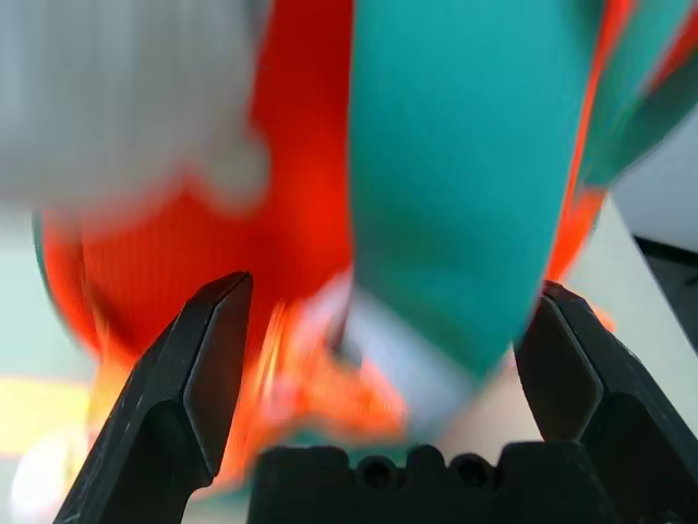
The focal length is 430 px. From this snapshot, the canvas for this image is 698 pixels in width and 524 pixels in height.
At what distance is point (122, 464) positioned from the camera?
0.209 ft

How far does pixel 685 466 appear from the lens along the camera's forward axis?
64mm

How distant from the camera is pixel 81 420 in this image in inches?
7.54

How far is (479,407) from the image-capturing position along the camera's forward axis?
0.244m

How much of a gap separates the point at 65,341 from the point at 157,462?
0.176m

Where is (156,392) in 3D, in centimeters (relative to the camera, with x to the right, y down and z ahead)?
(-3.3, 2.3, 7.5)

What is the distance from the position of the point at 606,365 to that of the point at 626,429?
0.037 feet

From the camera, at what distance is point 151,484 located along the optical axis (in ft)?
0.233

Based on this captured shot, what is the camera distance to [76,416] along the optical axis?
0.629 feet

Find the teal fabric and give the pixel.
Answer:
[458, 164]

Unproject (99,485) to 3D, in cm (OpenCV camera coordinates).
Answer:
(-3.5, 3.2, 6.1)

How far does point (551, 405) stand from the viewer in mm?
92

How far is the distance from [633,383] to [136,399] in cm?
8.8

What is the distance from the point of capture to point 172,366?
8.1 centimetres

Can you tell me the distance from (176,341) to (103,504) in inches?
1.32
